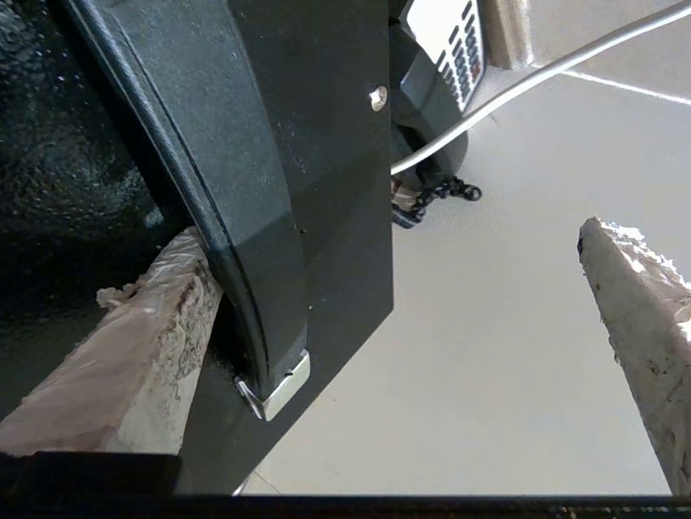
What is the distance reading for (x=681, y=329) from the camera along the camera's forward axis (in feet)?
0.247

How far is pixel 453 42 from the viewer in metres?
0.371

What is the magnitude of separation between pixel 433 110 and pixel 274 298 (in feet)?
0.814

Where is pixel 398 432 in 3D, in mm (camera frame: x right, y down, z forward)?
(54, 177, 472)

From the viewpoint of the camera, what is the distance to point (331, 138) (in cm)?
14.1

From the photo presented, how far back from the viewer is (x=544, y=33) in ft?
1.401

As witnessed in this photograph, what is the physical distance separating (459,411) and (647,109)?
1.124ft

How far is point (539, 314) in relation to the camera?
17.17 inches

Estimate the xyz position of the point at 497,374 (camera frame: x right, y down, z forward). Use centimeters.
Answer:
(14.6, 11.1, 44.2)

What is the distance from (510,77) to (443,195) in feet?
0.488

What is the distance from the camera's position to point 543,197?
0.456 meters

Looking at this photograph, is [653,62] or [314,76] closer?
[314,76]

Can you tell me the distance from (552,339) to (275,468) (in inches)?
12.98

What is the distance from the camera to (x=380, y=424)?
1.580 ft

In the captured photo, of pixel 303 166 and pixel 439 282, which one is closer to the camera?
pixel 303 166

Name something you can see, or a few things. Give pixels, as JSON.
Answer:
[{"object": "strap handle", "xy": [230, 215]}]

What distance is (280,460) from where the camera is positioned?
1.710 ft
